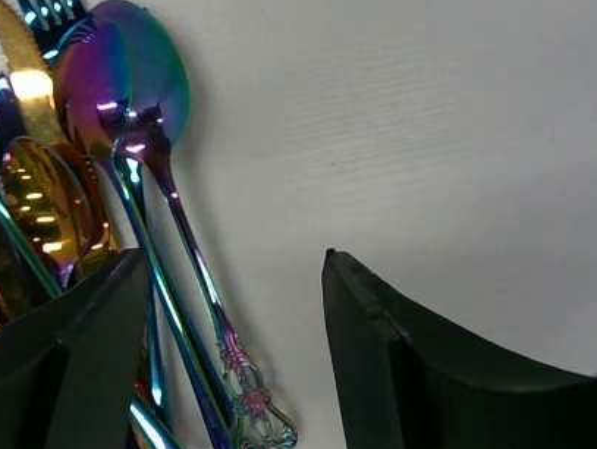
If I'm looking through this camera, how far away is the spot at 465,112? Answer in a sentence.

The camera is separated from the spot at 465,112 by 0.232 m.

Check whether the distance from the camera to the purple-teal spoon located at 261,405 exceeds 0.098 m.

yes

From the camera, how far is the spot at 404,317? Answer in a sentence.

From the viewpoint of this photo, the spot at 404,317 is 0.099 m away.

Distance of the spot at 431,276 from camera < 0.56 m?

yes

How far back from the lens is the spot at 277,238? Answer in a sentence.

Along the camera's viewing axis, the spot at 277,238 is 0.234 m out.

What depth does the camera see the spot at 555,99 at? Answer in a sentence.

Measured from the camera, the spot at 555,99 is 0.234 m away.

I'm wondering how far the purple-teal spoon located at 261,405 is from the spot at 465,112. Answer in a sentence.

distance from the spot at 465,112 to the purple-teal spoon located at 261,405 is roughly 0.143 m

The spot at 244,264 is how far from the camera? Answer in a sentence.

Along the camera's viewing axis, the spot at 244,264 is 0.234 m out.

